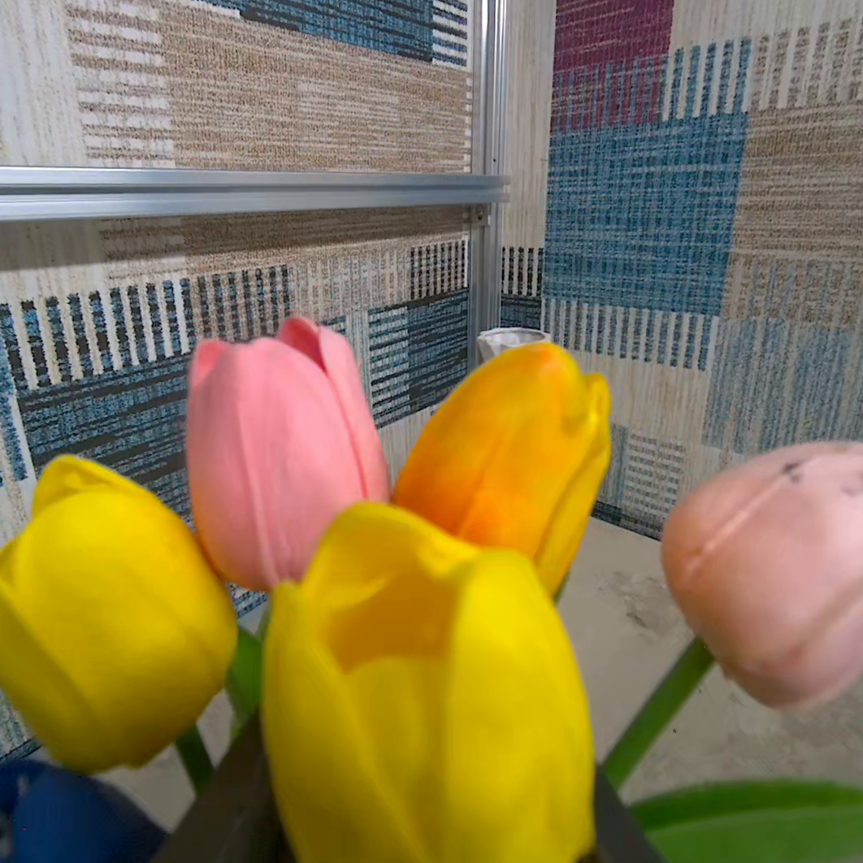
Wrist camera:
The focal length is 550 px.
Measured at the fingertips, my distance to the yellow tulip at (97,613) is 0.051m.
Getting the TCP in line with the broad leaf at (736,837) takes 0.054m to the right and 0.011m down.
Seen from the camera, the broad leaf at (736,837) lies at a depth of 0.087m.
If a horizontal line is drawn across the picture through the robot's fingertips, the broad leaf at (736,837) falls below it.
